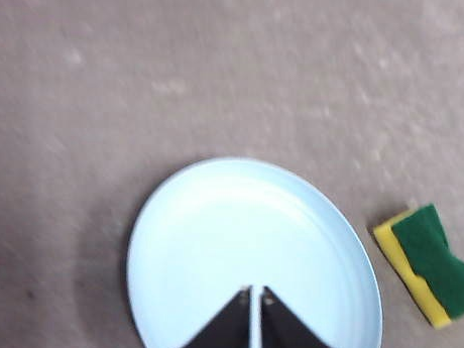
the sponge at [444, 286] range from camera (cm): 41.1
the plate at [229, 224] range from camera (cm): 35.8
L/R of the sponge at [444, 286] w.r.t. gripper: right
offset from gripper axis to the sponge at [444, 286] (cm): 16.9 right; 13.7 down
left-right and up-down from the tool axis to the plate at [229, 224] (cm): 2.1 left; 6.4 down
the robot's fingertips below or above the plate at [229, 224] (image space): below
